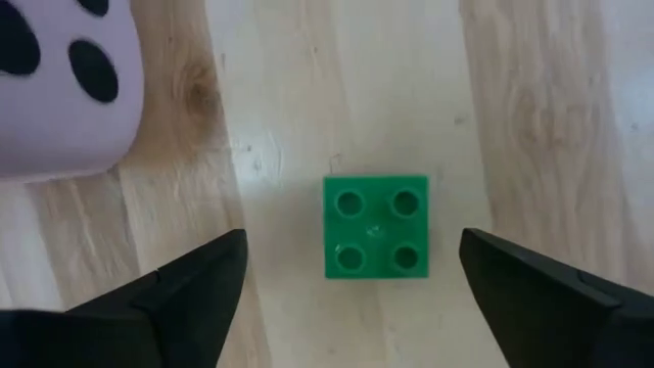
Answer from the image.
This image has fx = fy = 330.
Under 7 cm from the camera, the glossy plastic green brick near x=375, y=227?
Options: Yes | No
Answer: No
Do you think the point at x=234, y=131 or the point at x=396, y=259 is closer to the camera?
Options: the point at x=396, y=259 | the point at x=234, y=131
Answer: the point at x=396, y=259
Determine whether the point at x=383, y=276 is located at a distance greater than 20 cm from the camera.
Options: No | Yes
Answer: No
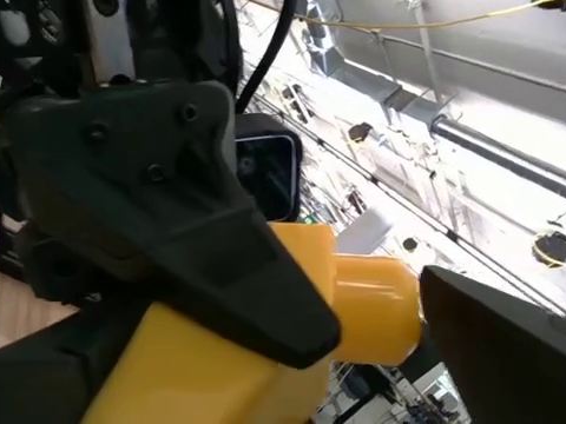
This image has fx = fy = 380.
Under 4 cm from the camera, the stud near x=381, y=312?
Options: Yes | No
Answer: No
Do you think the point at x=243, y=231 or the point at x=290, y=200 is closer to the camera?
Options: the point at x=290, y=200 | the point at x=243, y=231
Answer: the point at x=243, y=231
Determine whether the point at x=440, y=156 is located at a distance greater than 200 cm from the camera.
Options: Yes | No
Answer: Yes
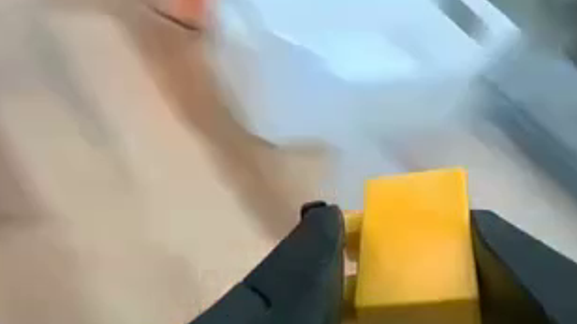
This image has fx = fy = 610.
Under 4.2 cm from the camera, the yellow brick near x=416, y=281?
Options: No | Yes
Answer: No
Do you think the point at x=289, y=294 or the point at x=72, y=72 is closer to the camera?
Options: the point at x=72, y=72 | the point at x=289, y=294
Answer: the point at x=289, y=294
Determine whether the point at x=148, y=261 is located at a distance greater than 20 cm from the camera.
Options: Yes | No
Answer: Yes
